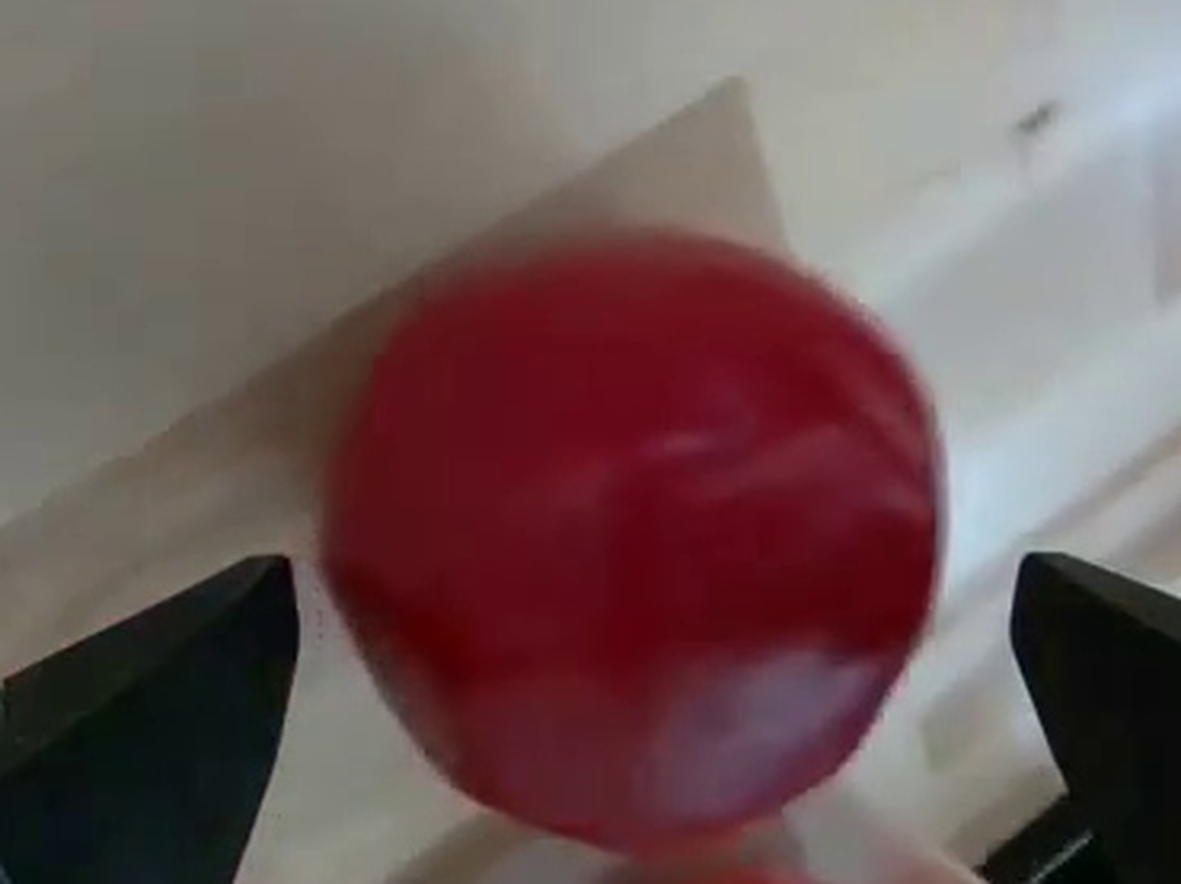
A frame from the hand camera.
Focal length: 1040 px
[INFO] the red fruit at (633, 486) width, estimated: 6 centimeters.
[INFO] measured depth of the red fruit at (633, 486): 9 centimeters.
